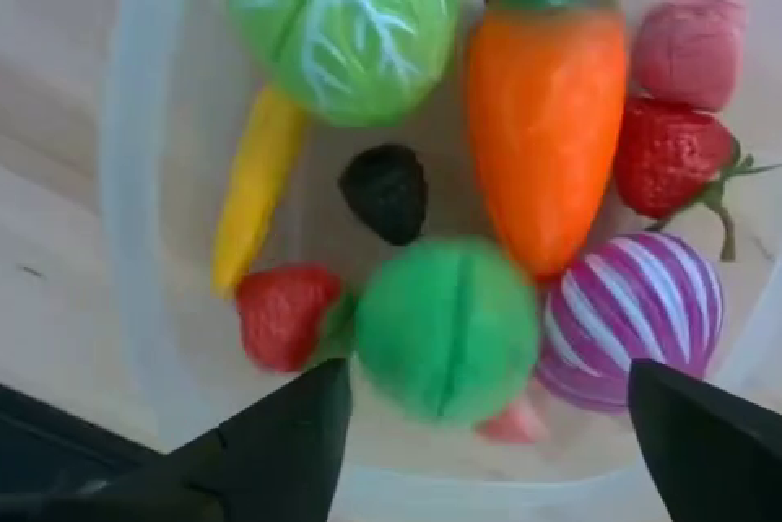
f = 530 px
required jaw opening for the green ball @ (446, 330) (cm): 4.7
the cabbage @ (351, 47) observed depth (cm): 11.2
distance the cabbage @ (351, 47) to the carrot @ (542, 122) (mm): 47
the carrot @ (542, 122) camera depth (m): 0.127
